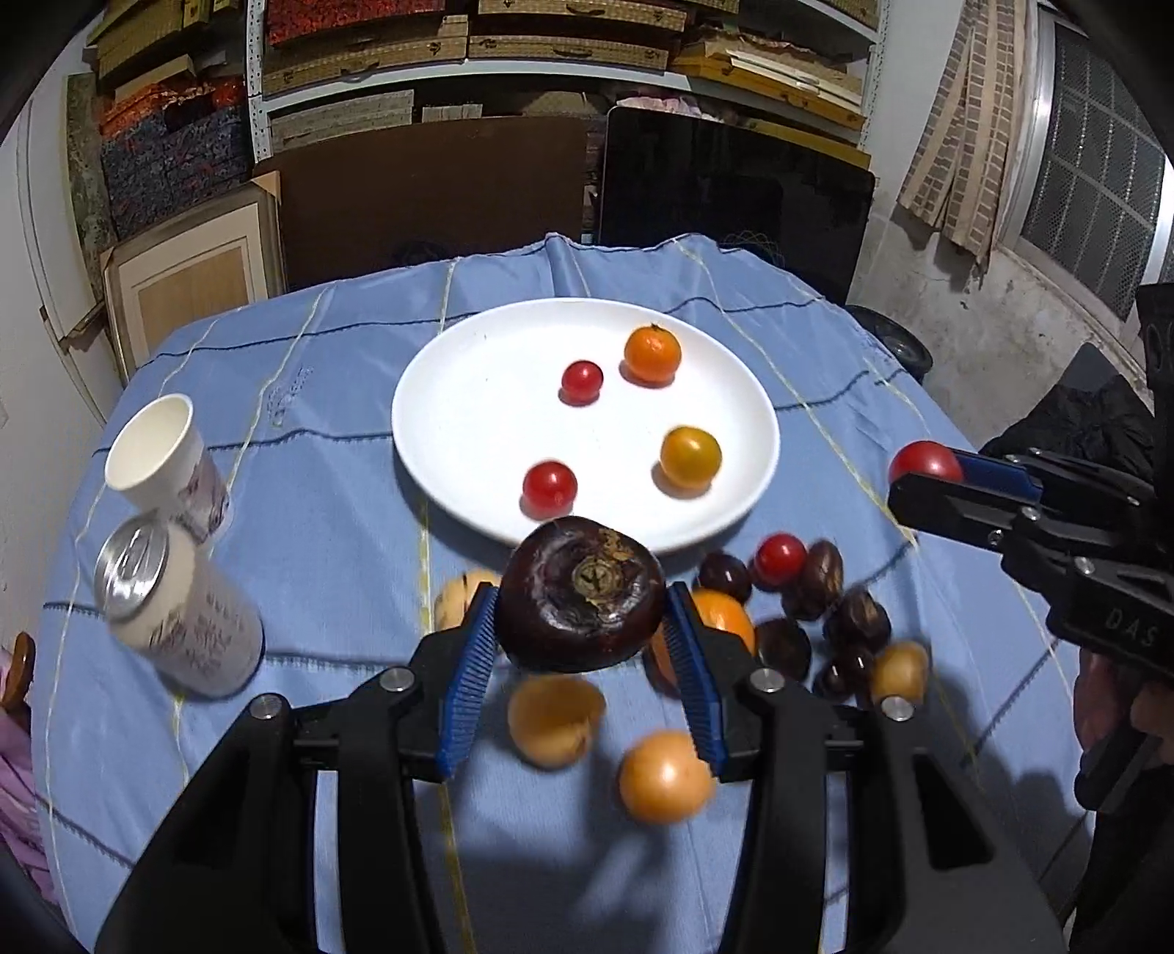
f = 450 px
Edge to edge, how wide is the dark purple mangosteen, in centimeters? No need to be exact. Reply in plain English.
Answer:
Around 4 cm across.
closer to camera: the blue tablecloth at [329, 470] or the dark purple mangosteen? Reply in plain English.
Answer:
The closer one is the dark purple mangosteen.
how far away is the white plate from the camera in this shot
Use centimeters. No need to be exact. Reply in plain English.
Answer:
Close to 30 cm.
